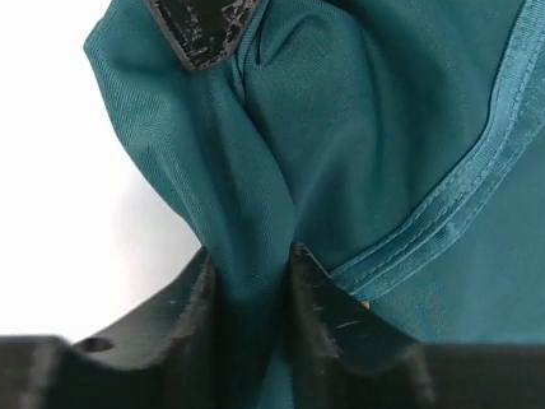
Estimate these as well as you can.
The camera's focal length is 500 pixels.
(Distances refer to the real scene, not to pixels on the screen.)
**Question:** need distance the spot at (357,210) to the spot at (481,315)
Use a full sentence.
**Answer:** From the spot at (357,210) to the spot at (481,315) it is 2.1 inches.

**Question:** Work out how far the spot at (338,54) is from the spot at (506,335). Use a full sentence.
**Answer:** In the real scene, the spot at (338,54) and the spot at (506,335) are separated by 4.1 inches, point to point.

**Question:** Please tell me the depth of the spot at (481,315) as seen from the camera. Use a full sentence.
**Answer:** Seen from the camera, the spot at (481,315) lies at a depth of 6.3 inches.

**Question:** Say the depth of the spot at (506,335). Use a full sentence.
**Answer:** In this image, the depth of the spot at (506,335) is roughly 6.4 inches.

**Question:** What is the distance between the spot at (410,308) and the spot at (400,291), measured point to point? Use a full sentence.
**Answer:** Going straight from the spot at (410,308) to the spot at (400,291) covers 0.3 inches.

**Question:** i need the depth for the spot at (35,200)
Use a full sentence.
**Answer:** The spot at (35,200) lies at roughly 5.9 inches from the camera.

